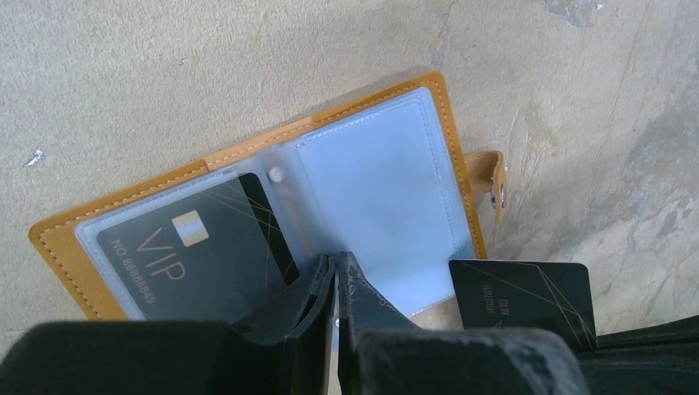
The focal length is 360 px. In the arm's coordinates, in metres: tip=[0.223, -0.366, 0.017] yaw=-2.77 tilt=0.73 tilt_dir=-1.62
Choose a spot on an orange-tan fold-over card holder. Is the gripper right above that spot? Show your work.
Orange-tan fold-over card holder: pixel (358, 181)
Spot straight below the gripper: (331, 255)
Gap right in the image ≈ 0.010 m
Gap up in the image ≈ 0.032 m
Image right, in the arm's axes = (cos(yaw), sin(yaw)) = (cos(-2.77), sin(-2.77)) = (-0.932, -0.363)
Image up, in the arm's axes = (-sin(yaw), cos(yaw)) = (0.363, -0.932)
Move = gap right × image right + gap up × image up = 0.010 × (-0.932, -0.363) + 0.032 × (0.363, -0.932) = (0.002, -0.033) m
Target = tip + move = (0.223, -0.366) + (0.002, -0.033) = (0.225, -0.399) m
Length of the move = √(0.002² + (-0.033)²) = 0.033 m
Lined up (within 0.02 m)? 0.033 ≥ 0.02, so no
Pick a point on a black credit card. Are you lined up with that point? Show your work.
Black credit card: pixel (513, 294)
Spot straight below the gripper: (331, 255)
Gap right in the image ≈ 0.069 m
Gap up in the image ≈ -0.014 m
Image right, in the arm's axes = (cos(yaw), sin(yaw)) = (cos(-2.77), sin(-2.77)) = (-0.932, -0.363)
Image up, in the arm's axes = (-sin(yaw), cos(yaw)) = (0.363, -0.932)
Move = gap right × image right + gap up × image up = 0.069 × (-0.932, -0.363) + (-0.014) × (0.363, -0.932) = (-0.069, -0.012) m
Target = tip + move = (0.223, -0.366) + (-0.069, -0.012) = (0.154, -0.378) m
Length of the move = √((-0.069)² + (-0.012)²) = 0.070 m
Lined up (within 0.02 m)? 0.070 ≥ 0.02, so no
